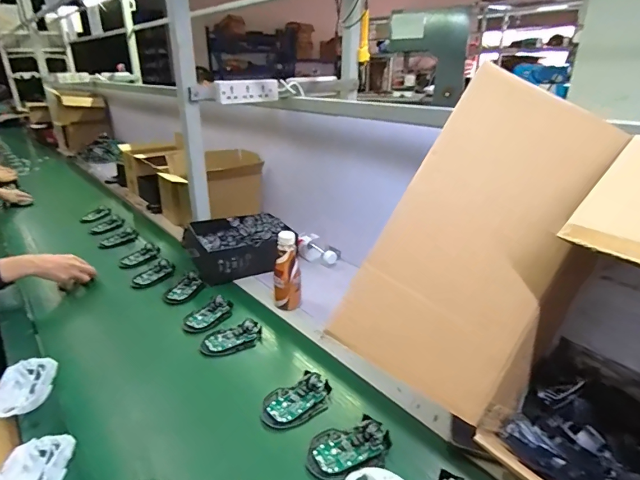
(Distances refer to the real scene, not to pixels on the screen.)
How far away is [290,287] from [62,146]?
2.273 m

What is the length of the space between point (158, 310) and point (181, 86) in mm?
523

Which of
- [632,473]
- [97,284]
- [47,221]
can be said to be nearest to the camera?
[632,473]

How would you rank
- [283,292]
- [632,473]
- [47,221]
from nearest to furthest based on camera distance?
[632,473], [283,292], [47,221]

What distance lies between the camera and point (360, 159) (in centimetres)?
118.6

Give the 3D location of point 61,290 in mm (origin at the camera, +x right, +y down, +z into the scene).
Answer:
(-598, 116, 901)

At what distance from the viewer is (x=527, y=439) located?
1.387 ft

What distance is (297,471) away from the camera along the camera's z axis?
1.691ft

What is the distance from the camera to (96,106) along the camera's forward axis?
7.278ft

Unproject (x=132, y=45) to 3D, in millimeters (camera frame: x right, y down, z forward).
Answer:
(-1080, -1118, 2258)

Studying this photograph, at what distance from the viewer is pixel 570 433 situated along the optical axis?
1.449 ft

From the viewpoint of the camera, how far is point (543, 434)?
441mm

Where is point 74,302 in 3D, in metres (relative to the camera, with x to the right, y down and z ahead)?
(-0.563, 0.143, 0.896)

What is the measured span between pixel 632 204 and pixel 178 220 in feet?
3.813

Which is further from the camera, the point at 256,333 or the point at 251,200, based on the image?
the point at 251,200

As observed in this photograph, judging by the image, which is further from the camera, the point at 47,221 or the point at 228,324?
the point at 47,221

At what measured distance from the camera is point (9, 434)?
0.545 m

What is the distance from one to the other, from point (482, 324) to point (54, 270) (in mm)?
880

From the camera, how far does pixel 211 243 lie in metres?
0.979

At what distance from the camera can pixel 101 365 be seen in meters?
0.725

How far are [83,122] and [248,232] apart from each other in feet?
6.093

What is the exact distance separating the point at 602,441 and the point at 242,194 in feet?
5.028

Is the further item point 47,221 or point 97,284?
point 47,221
